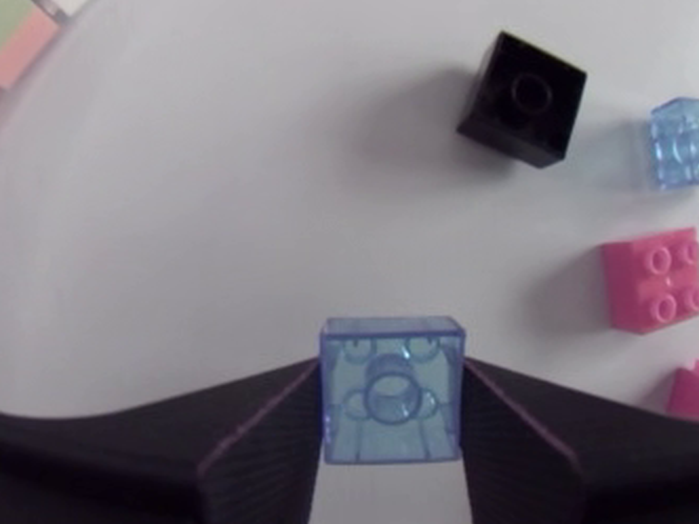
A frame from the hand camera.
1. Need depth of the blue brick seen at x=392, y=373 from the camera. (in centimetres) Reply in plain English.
The blue brick seen at x=392, y=373 appears at a camera distance of 9.7 cm.
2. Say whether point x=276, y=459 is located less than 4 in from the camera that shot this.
yep
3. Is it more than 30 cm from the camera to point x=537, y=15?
nope
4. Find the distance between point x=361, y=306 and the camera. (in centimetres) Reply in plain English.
Point x=361, y=306 appears at a camera distance of 14.8 cm.
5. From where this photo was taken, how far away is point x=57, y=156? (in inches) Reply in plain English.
The distance from the camera to point x=57, y=156 is 5.7 in.
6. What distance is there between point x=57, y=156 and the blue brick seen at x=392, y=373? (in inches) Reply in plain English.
The straight-line distance between point x=57, y=156 and the blue brick seen at x=392, y=373 is 5.4 in.
